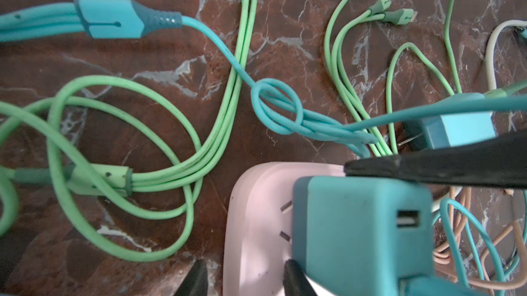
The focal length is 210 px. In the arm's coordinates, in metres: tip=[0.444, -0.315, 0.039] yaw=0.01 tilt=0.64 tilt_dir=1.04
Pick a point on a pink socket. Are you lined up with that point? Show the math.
Pink socket: at (258, 201)
Where the gripper would land if lowered vertically: (244, 274)
Error right in the picture ≈ 0.006 m
Error up in the picture ≈ 0.031 m
Picture right, in the arm's axes = (cos(yaw), sin(yaw)) = (cos(0.01), sin(0.01)) = (1.000, 0.010)
Picture up, in the arm's axes = (-sin(yaw), cos(yaw)) = (-0.010, 1.000)
Move = error right · picture right + error up · picture up = 0.006 · (1.000, 0.010) + 0.031 · (-0.010, 1.000) = (0.006, 0.031) m
Goal = tip + move = (0.444, -0.315) + (0.006, 0.031) = (0.450, -0.284) m
Length of the move = √(0.006² + 0.031²) = 0.032 m
Lined up (within 0.02 m)? 0.032 ≥ 0.02, so no
